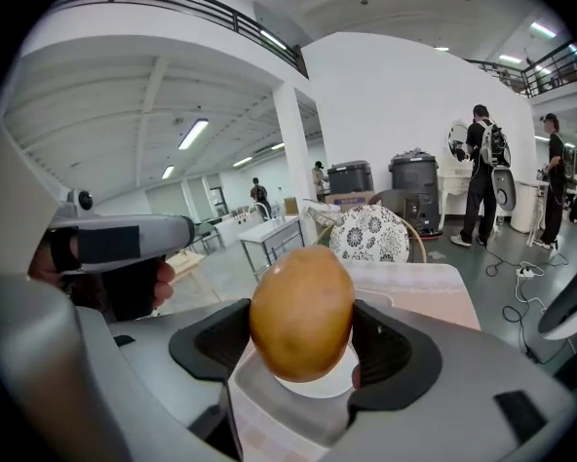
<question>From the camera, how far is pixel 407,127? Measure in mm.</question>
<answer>Estimated at 1431 millimetres.</answer>
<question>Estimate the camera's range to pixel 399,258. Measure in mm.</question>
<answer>559 millimetres from the camera.</answer>
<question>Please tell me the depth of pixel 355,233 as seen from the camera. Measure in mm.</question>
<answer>About 711 millimetres from the camera.</answer>
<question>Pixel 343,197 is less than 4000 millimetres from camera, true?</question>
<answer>Yep.</answer>
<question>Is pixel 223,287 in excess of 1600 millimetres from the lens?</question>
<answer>Yep.</answer>
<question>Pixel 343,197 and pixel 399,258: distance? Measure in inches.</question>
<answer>I get 47.3 inches.</answer>
